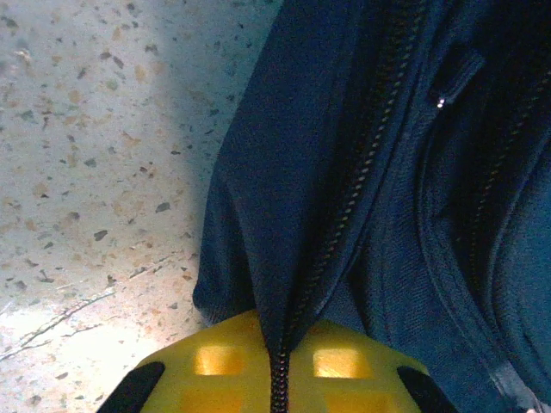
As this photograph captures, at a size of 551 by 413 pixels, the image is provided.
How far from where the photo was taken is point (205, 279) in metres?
0.109

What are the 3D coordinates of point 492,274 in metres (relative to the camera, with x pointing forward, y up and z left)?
(0.135, -0.028, -0.089)

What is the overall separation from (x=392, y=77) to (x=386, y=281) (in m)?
0.082

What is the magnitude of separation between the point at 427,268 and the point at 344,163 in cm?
7.9

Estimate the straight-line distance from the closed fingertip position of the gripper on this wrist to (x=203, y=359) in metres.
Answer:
0.029

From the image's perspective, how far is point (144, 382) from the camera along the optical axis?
5.7cm

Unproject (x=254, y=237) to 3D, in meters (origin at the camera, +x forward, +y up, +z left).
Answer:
(0.086, -0.008, 0.005)

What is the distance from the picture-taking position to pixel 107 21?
0.079 metres

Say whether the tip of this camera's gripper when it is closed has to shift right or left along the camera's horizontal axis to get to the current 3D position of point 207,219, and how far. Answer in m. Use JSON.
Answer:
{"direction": "left", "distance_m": 0.022}

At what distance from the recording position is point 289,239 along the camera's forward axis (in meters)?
0.083

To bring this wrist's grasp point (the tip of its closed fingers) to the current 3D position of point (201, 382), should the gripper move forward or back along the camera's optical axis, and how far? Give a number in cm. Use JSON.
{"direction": "back", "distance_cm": 3.5}

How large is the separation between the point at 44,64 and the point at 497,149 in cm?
13.7

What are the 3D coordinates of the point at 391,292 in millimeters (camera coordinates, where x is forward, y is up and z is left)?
(132, -34, -46)

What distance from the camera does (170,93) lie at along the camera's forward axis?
0.093m

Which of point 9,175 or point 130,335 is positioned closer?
point 9,175

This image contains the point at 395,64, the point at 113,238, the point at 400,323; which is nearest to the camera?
the point at 395,64

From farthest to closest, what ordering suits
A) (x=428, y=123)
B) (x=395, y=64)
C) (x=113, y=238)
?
(x=428, y=123), (x=113, y=238), (x=395, y=64)

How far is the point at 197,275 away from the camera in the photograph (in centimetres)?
11.6

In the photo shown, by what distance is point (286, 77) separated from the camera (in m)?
0.086

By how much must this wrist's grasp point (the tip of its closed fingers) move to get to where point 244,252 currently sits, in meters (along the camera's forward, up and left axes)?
(0.003, 0.021, 0.010)

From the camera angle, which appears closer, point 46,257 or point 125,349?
point 46,257

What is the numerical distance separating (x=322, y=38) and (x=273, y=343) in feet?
0.246

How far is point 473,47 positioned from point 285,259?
10.0 centimetres

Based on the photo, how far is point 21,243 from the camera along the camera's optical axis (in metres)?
0.083

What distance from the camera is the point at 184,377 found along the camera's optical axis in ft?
0.195

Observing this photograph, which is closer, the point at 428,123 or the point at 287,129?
the point at 287,129
